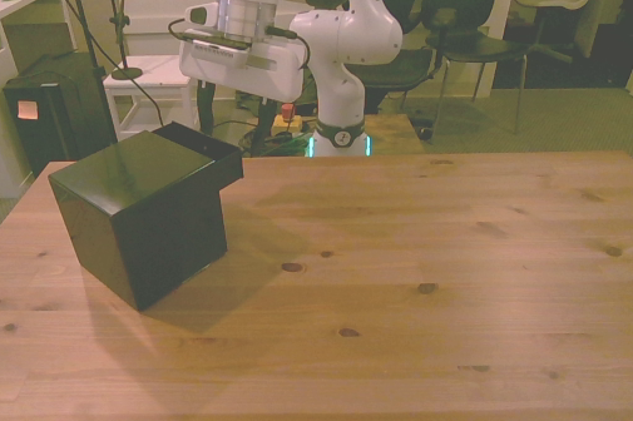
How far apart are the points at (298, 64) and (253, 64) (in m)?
0.066
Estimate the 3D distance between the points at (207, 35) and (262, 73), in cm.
9.9
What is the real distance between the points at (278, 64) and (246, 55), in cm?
5.5
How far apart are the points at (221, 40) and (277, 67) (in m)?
0.096
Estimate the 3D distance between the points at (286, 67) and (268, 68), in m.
0.029
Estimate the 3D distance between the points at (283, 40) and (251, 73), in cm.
6.4
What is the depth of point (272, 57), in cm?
67.1
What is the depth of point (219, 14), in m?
0.665
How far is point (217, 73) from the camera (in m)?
0.723
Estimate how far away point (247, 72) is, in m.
0.697
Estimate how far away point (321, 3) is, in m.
0.707
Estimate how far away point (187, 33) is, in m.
0.719
